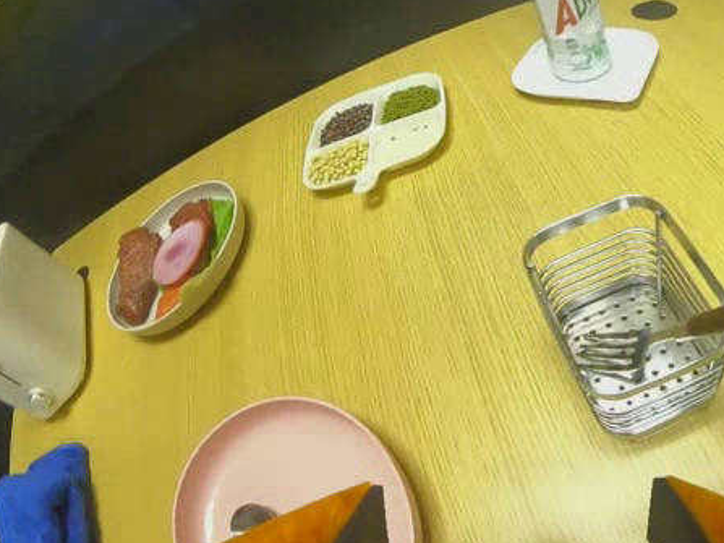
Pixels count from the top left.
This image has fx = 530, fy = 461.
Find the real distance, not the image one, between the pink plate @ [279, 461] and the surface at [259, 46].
0.599 metres
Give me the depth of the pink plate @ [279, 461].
0.355 metres
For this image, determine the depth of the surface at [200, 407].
0.445 metres
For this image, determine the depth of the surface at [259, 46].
0.672 metres
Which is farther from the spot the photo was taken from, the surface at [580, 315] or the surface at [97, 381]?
the surface at [97, 381]
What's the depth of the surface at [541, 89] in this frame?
0.470 metres
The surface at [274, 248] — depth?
0.533 metres
